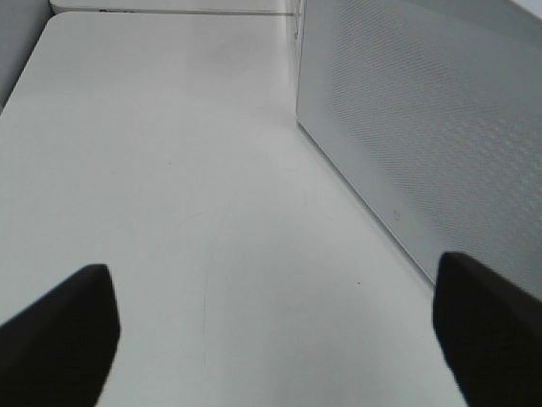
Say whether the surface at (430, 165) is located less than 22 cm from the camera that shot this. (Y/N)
N

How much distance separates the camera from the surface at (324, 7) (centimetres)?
Maybe 40.8 cm.

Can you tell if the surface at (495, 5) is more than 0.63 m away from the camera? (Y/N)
N

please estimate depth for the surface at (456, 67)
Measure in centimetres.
30.3 cm.

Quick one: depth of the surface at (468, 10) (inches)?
Approximately 10.9 in.

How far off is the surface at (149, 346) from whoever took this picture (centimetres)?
38.7 cm.

